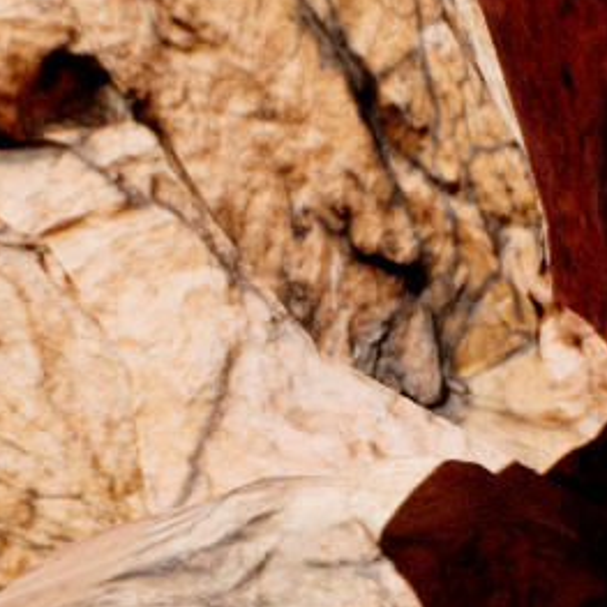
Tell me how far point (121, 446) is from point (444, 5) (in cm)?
1950

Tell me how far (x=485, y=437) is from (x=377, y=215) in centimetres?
738

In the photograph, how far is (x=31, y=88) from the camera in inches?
704

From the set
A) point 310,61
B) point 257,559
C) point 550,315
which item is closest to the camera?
point 257,559

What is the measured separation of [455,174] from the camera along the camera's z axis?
2386 centimetres

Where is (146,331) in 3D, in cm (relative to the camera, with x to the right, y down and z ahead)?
(-300, 70, 1523)

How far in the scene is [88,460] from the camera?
41.8 ft

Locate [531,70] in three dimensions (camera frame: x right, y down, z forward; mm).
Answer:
(1154, -1109, 3890)

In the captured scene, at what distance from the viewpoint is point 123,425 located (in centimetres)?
1378

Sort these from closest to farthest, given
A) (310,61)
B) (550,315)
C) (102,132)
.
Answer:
1. (102,132)
2. (310,61)
3. (550,315)

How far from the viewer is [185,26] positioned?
790 inches

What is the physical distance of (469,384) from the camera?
23.7 metres

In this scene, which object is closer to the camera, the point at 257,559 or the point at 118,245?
the point at 257,559

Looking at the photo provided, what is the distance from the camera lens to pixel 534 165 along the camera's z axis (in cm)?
552

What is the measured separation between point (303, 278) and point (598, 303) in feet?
51.8

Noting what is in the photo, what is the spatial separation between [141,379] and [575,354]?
14255 mm

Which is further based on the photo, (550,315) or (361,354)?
(550,315)

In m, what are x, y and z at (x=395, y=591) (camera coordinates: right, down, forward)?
(1.01, 3.17, 7.60)

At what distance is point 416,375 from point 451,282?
3110 mm

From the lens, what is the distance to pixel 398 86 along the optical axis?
23096 millimetres

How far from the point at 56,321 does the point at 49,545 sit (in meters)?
4.43

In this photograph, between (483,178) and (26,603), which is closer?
(26,603)
